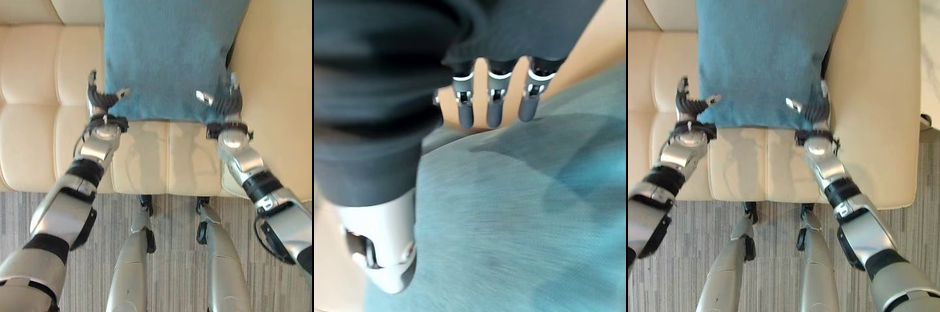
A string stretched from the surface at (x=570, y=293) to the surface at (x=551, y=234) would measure 4 cm.
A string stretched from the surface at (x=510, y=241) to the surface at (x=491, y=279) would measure 3 cm.
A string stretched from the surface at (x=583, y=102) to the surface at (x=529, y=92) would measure 8 cm.
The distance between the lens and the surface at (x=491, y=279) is 16 cm.
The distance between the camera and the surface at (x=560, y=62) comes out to 10 cm.
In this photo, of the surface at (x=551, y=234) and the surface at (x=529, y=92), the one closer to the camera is the surface at (x=529, y=92).
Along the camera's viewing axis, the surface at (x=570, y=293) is 15 cm out.
